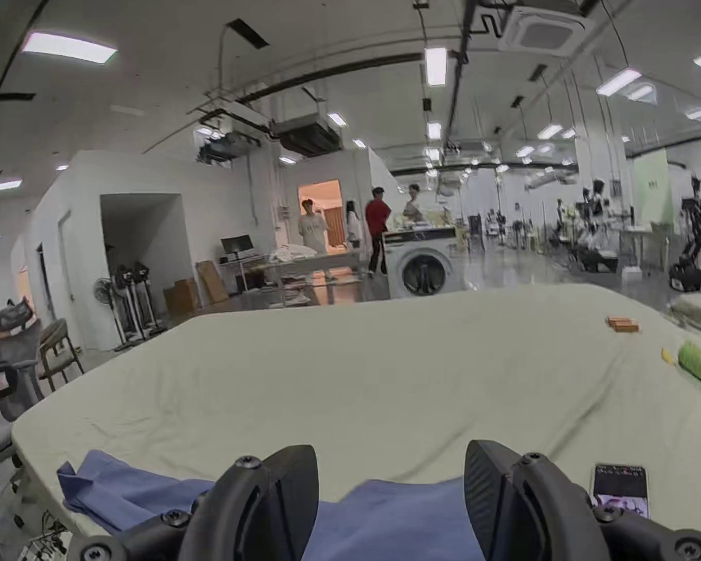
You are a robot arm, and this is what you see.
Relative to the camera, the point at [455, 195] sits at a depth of 7665 mm.
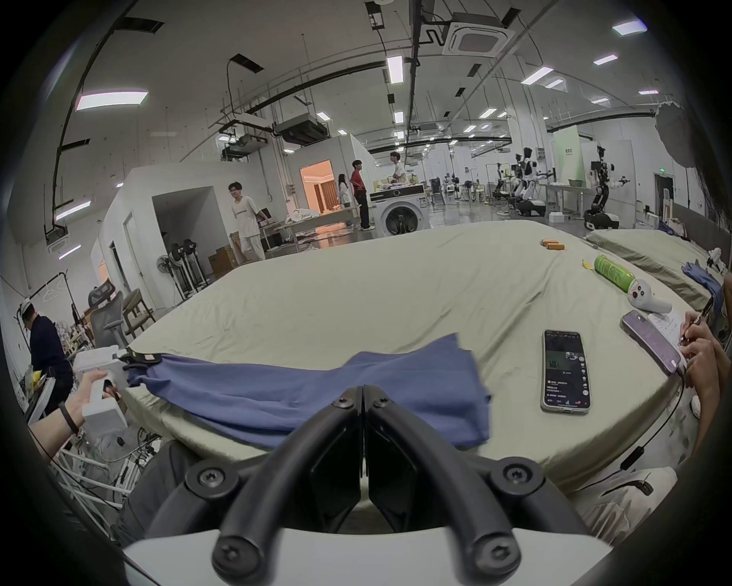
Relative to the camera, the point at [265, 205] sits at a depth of 6445 mm.
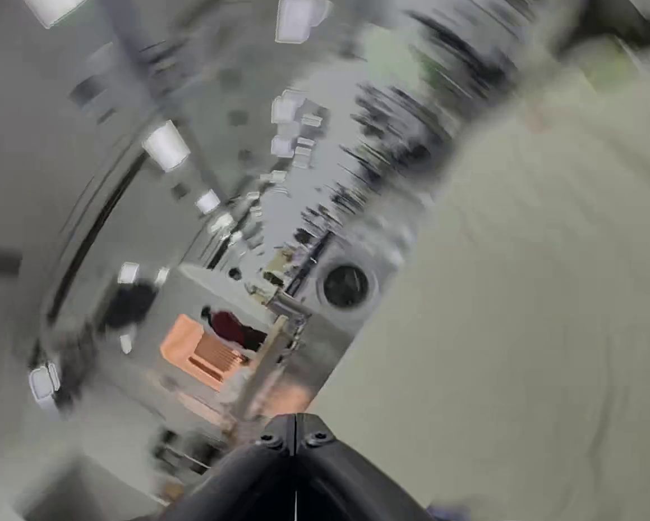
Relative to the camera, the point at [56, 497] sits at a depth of 2622 mm.
